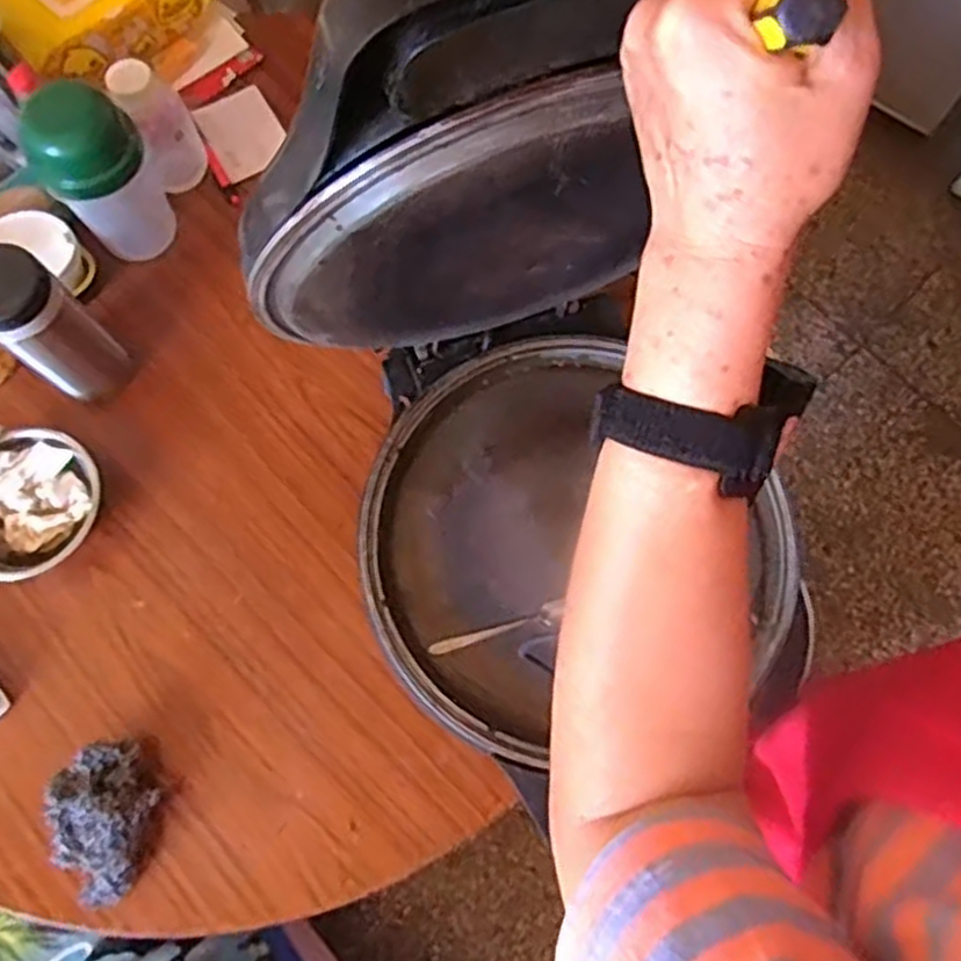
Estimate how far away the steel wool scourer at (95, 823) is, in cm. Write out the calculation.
Opposite edges: (102, 740), (102, 907)
Actual size ≈ 12.7 cm
Apparent size = 907 - 740 = 167 px
Focal length ≈ 810 px
Distance = focal length × actual size / apparent size = 810 × 12.7 / 167 = 61.6 cm
